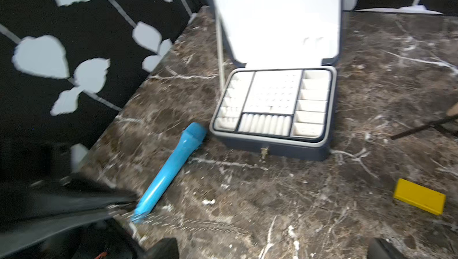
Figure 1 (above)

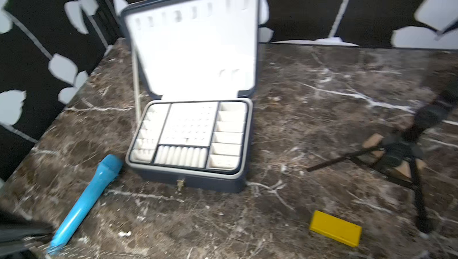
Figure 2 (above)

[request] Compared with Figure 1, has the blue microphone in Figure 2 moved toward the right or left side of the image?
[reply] Left
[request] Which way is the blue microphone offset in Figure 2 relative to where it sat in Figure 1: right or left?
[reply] Left
